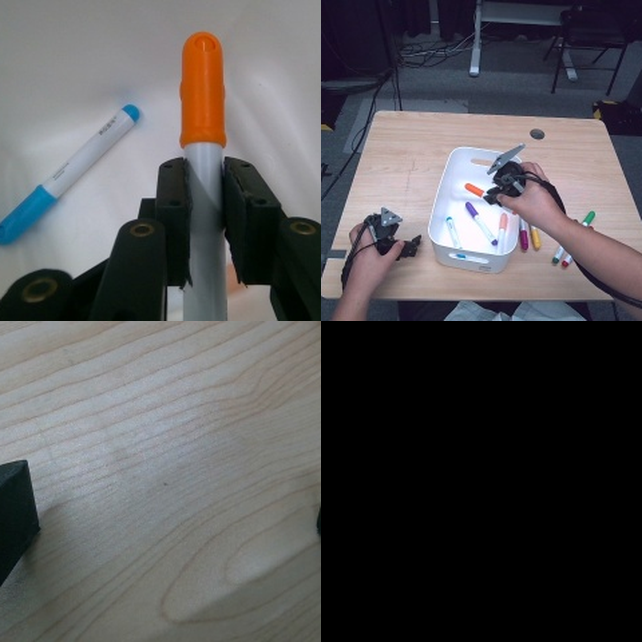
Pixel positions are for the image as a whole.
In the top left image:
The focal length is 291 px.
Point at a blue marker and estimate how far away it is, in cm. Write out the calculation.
Location: (66, 173)
Edge pixels: (59, 168), (74, 183)
Size in the image = √((74 - 59)² + (183 - 168)²) = 21 px
True size ≈ 1.5 cm
Depth = focal length × true size / size in the image = 291 × 1.5 / 21 = 20.8 cm
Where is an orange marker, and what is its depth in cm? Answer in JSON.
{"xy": [204, 94], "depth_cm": 10.7}
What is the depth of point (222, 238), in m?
0.10
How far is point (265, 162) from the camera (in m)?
0.23
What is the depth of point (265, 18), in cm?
18.1
